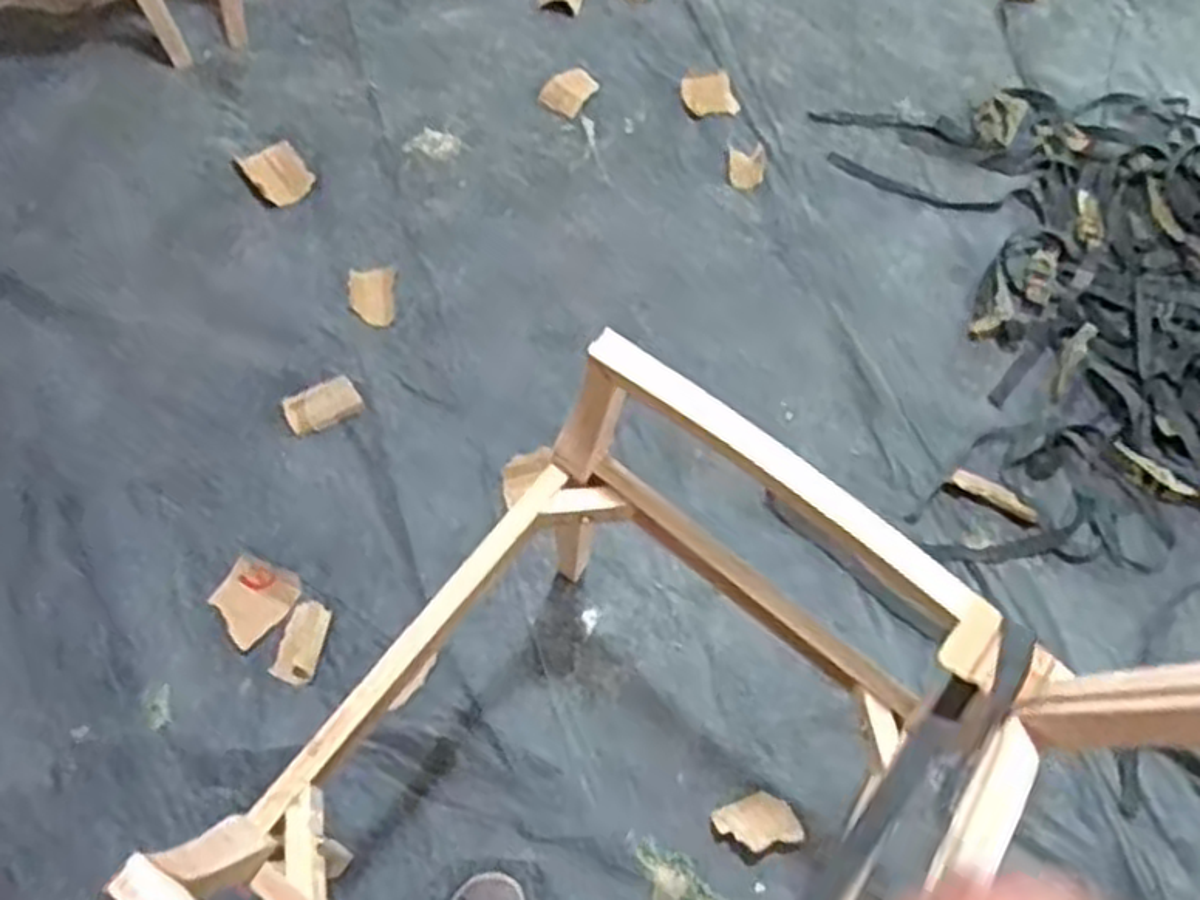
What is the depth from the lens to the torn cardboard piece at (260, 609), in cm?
142.8
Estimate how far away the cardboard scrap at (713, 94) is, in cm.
179.0
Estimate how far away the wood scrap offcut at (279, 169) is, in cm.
172.5
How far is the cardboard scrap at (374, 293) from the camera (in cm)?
162.3
